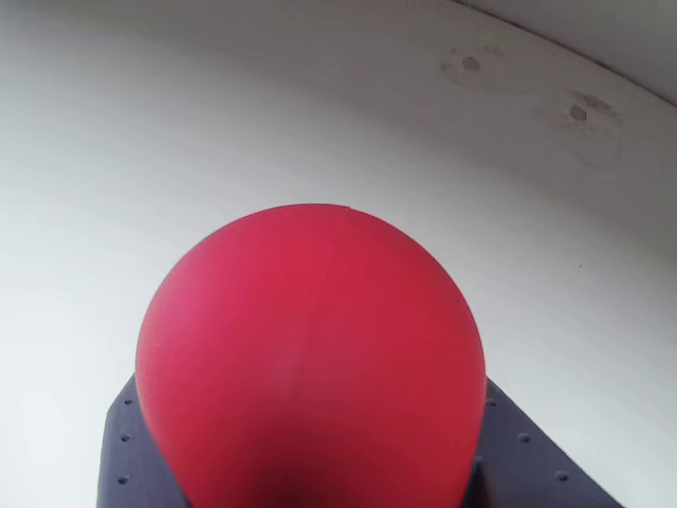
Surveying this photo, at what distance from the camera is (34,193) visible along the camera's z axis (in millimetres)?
158

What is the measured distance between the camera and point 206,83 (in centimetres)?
17.8

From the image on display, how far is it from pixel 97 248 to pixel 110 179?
0.024 m

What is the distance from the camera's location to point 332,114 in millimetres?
169

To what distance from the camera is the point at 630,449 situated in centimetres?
12.1

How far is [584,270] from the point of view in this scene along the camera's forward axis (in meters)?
0.144

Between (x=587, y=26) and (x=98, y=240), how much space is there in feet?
0.552

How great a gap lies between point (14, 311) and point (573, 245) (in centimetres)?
16.2

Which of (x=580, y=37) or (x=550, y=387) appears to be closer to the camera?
(x=550, y=387)

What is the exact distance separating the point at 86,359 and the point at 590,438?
0.422 ft

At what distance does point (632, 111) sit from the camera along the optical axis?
170 millimetres

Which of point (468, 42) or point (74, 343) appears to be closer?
point (74, 343)

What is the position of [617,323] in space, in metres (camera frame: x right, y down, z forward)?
(0.061, 0.019, 0.137)

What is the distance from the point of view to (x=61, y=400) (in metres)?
0.126

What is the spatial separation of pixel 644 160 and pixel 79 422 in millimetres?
178

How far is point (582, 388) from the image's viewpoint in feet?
0.424

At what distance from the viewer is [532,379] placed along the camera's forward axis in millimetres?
131

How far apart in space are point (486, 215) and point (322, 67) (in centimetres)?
7.4

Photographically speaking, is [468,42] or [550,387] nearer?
[550,387]

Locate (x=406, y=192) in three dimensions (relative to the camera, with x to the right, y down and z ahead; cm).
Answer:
(0.7, -1.6, 15.5)

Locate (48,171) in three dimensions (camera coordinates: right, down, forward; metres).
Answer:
(-0.111, -0.026, 0.162)
